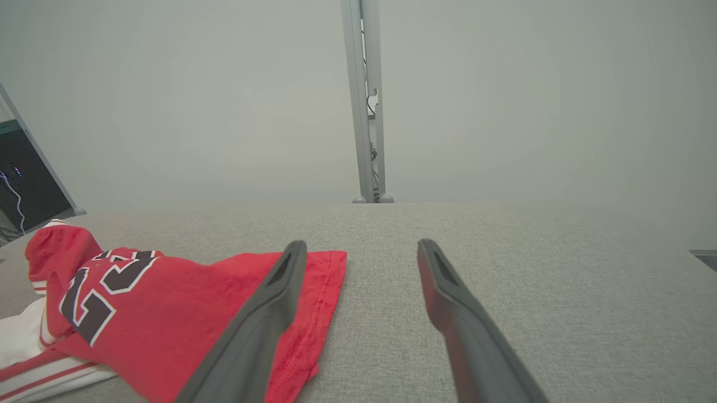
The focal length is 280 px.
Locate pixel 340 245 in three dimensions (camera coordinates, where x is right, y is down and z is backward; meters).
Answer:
(-0.022, 0.029, -0.333)

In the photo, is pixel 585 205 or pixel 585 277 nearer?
pixel 585 277

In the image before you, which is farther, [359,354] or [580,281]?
[580,281]

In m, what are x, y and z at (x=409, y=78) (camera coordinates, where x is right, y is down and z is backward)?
(0.111, -0.314, -0.604)

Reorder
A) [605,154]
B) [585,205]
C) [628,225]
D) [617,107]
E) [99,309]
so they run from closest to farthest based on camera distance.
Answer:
[99,309]
[628,225]
[585,205]
[617,107]
[605,154]

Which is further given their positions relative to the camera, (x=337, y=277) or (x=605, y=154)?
(x=605, y=154)

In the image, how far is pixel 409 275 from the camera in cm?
28.0

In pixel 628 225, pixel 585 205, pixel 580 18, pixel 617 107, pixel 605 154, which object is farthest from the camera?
pixel 605 154

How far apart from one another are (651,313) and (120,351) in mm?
413

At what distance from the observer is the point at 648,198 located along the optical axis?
65.2 cm

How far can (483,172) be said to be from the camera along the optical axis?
26.91 inches

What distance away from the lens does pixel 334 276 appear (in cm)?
26.4

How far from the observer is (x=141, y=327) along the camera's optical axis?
0.187 m

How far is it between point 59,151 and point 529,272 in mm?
1212

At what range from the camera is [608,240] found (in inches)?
12.44

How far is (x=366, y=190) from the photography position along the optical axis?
74.9 centimetres

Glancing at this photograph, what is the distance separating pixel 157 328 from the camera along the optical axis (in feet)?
0.611

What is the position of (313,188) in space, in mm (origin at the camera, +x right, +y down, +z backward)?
(-124, -93, -759)

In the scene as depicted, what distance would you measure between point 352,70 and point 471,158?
34.5 centimetres

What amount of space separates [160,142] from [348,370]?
824 millimetres

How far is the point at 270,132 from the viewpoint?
0.695 m

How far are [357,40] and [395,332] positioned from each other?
0.592 meters

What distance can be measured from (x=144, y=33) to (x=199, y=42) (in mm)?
134
